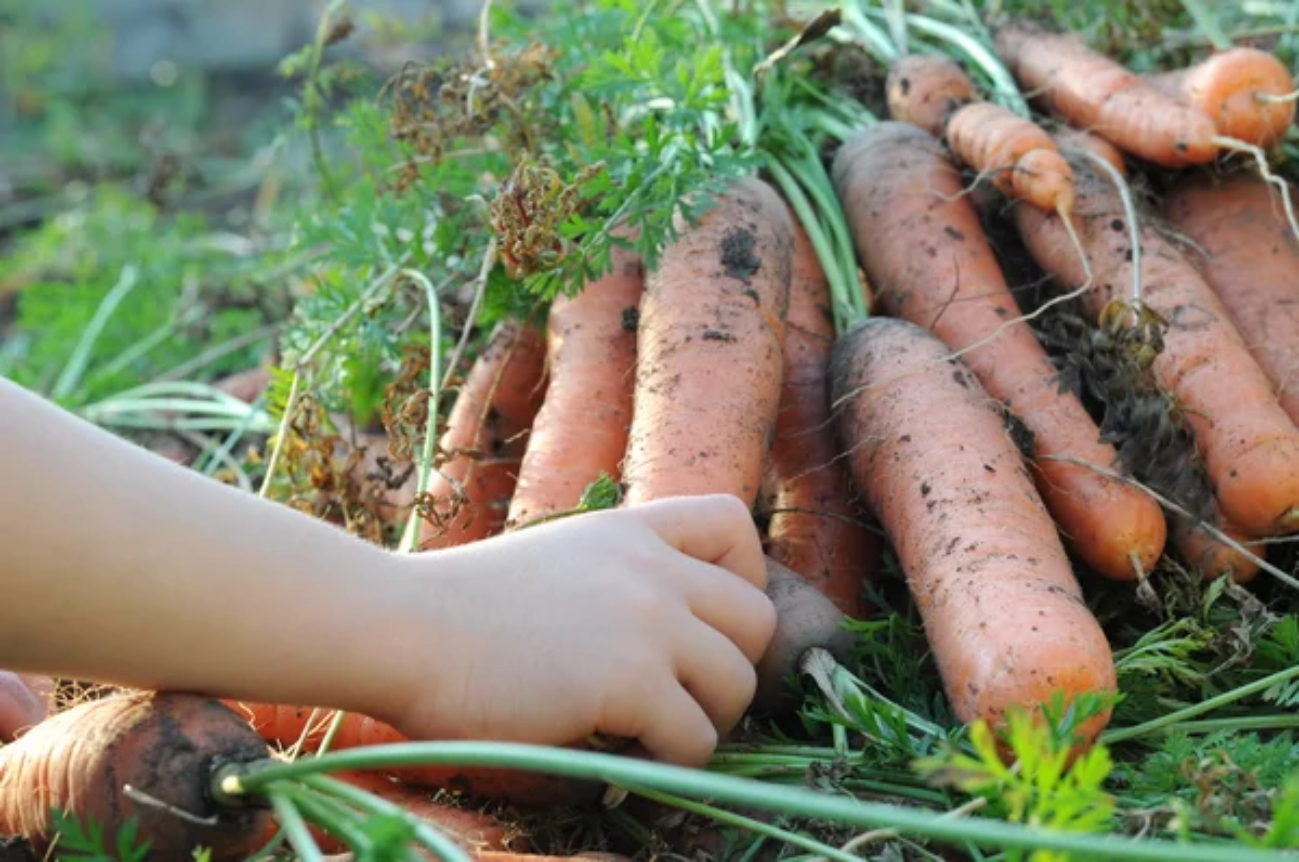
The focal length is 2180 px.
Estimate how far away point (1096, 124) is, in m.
0.657
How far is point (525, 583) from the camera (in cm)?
47.3
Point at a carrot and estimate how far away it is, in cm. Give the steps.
Location: (977, 317)
Endpoints: (860, 135), (1142, 568)
Span in the image = √((1142 - 860)² + (568 - 135)²) = 517 px
Physical span ≈ 14.5 cm
Distance from the camera = focal length × physical span / span in the image = 2180 × 14.5 / 517 = 61.1 cm
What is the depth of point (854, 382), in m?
0.581
